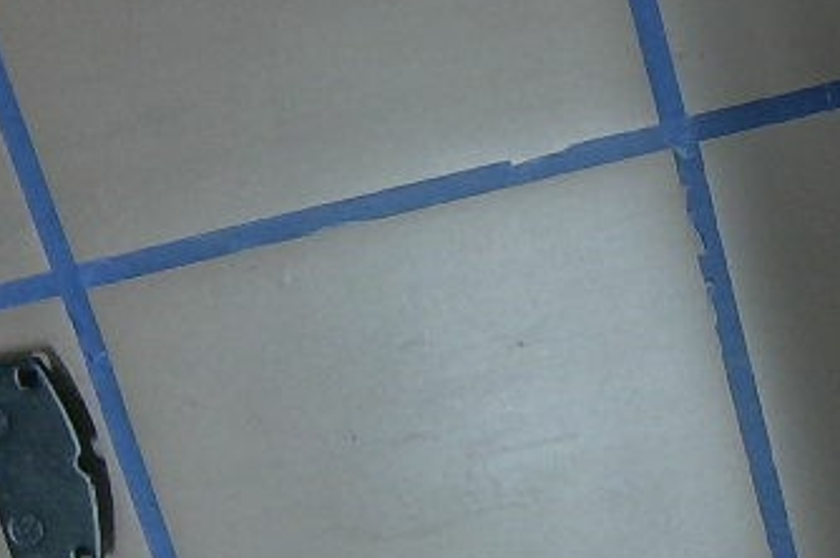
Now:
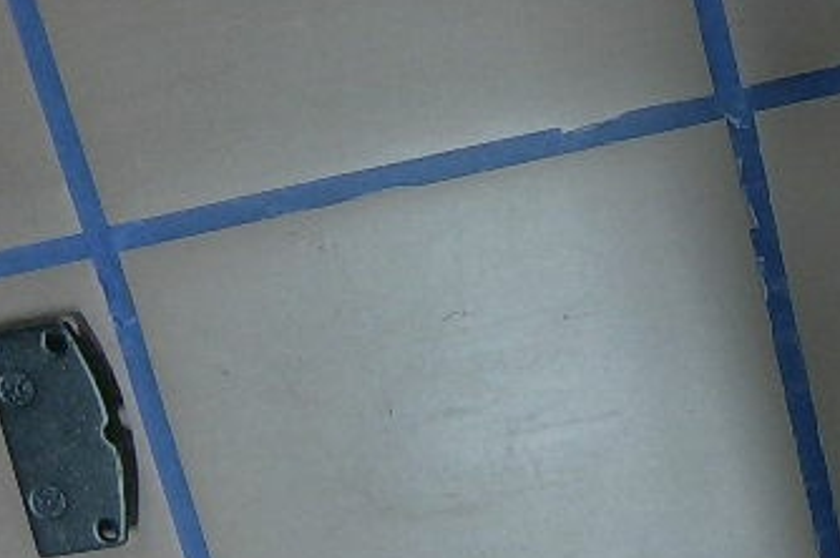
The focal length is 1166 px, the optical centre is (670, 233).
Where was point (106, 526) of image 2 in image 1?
[83, 552]
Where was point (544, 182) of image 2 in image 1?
[495, 213]
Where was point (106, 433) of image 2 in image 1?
[80, 463]
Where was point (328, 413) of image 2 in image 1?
[293, 440]
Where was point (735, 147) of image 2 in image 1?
[681, 175]
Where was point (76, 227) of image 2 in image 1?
[45, 266]
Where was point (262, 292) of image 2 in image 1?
[225, 325]
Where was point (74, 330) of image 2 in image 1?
[45, 365]
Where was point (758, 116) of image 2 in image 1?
[702, 146]
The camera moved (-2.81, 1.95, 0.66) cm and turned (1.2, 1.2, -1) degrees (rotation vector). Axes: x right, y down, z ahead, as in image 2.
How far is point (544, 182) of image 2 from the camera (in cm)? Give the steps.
Match in image 1: (495, 213)
Lens distortion: small
With the camera's turn undone = (495, 213) rotated by (-1.2, -1.2, 1) degrees = (470, 234)
Parallax in x = 470 - 544 = -74 px
Pixels from centre = 470 - 670 = -200 px
Depth = (focal length · move right - pixels from centre · move ahead) / parallax = (1166 · (-2.81) - (-200) · 0.66) / (-74) = (-3276.46 - (-132)) / (-74) = -3144.46 / (-74) = 42.5 cm
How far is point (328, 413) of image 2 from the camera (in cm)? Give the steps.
Match in image 1: (293, 440)
Lens distortion: small
With the camera's turn undone = (293, 440) rotated by (-1.2, -1.2, 1) degrees = (260, 460)
Parallax in x = 260 - 328 = -68 px
Pixels from centre = 260 - 670 = -410 px
Depth = (focal length · move right - pixels from centre · move ahead) / parallax = (1166 · (-2.81) - (-410) · 0.66) / (-68) = (-3276.46 - (-270.6)) / (-68) = -3005.86 / (-68) = 44.2 cm
